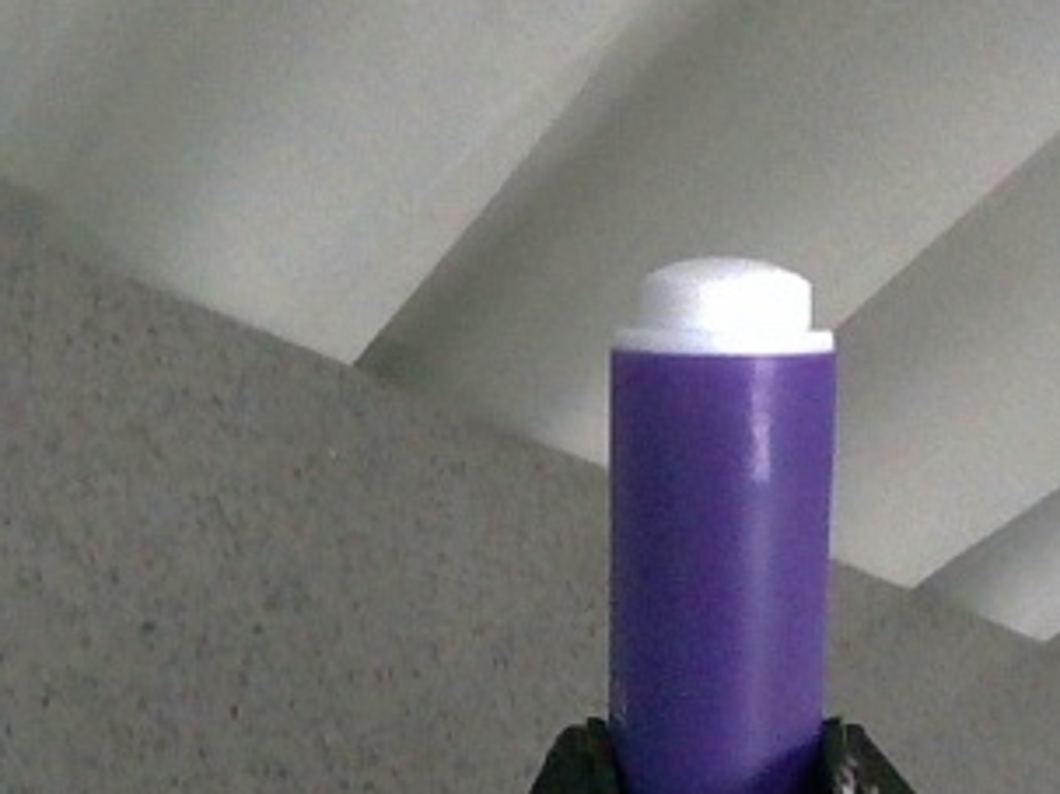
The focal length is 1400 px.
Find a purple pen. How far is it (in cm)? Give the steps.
Position in the image: (725, 372)
Edge pixels: (628, 782), (803, 786)
Span in the image = sqrt((803 - 628)^2 + (786 - 782)^2) = 175 px
Physical span ≈ 1.1 cm
Distance = focal length * physical span / span in the image = 1400 * 1.1 / 175 = 8.8 cm
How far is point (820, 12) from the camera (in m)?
0.411
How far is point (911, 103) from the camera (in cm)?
42.2
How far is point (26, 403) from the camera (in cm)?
34.2
